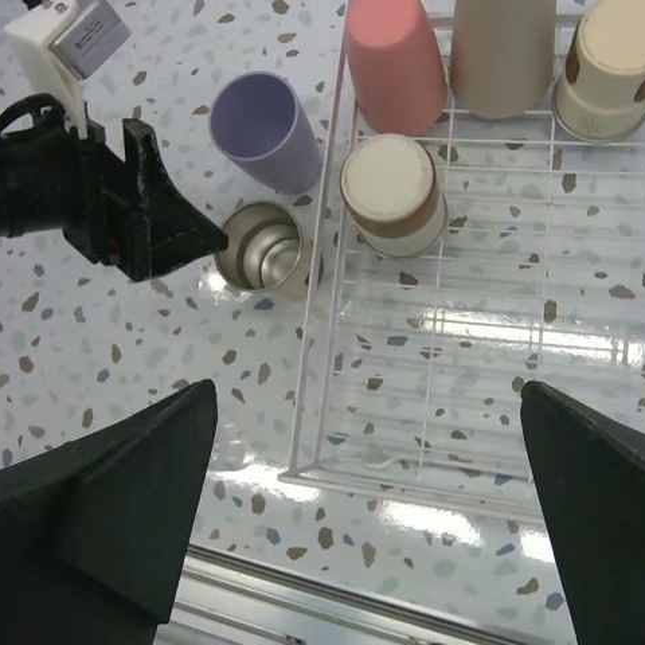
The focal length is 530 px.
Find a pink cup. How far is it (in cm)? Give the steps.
Location: (393, 50)
Endpoints: (352, 74), (440, 57)
Apparent size = √((440 - 352)² + (74 - 57)²) = 90 px
Actual size ≈ 6.7 cm
Depth = focal length · actual size / apparent size = 530 · 6.7 / 90 = 39.5 cm
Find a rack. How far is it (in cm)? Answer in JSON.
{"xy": [556, 281], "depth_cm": 46.1}
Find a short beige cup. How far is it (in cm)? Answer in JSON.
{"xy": [625, 43], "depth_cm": 34.5}
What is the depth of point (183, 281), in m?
0.533
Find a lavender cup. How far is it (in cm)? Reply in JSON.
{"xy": [261, 131], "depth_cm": 47.9}
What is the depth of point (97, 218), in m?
0.327
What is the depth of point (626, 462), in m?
0.087
